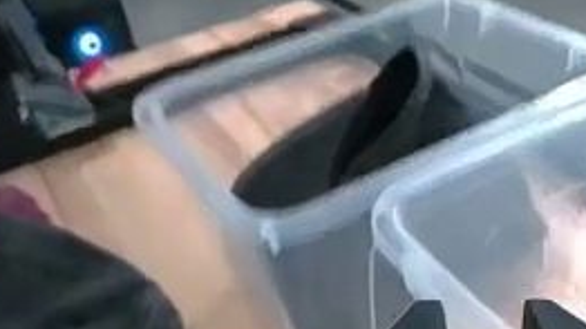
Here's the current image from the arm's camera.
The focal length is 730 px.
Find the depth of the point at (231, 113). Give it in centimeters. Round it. About 76 centimeters
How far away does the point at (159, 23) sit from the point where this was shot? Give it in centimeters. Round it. About 351 centimeters
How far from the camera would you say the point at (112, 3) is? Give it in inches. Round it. About 92 inches
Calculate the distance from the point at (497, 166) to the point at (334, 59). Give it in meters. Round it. About 0.20 meters
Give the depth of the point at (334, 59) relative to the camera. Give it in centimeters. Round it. About 52 centimeters
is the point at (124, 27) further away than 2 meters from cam Yes
